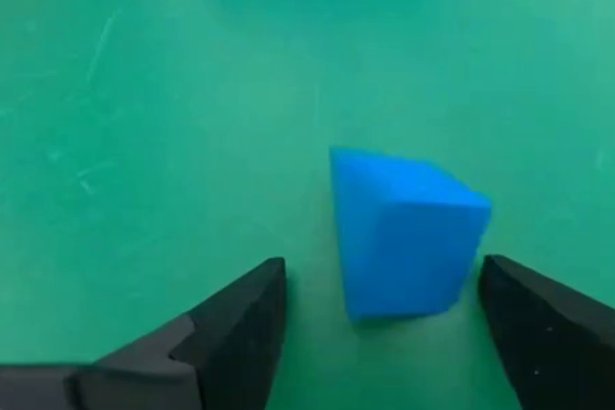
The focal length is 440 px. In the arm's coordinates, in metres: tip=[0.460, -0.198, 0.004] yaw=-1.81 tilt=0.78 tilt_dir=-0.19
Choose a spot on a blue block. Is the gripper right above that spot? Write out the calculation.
Blue block: at (406, 236)
Going straight down, the gripper lands at: (383, 274)
Gap right in the picture ≈ 0.004 m
Gap up in the picture ≈ 0.004 m
Picture right, in the arm's axes = (cos(yaw), sin(yaw)) = (cos(-1.81), sin(-1.81)) = (-0.237, -0.972)
Picture up, in the arm's axes = (-sin(yaw), cos(yaw)) = (0.972, -0.237)
Move = gap right × picture right + gap up × picture up = 0.004 × (-0.237, -0.972) + 0.004 × (0.972, -0.237) = (0.003, -0.005) m
New position = tip + move = (0.460, -0.198) + (0.003, -0.005) = (0.463, -0.203) m
Length of the move = √(0.003² + (-0.005)²) = 0.006 m
Lined up (within 0.02 m)? 0.006 < 0.02, so yes
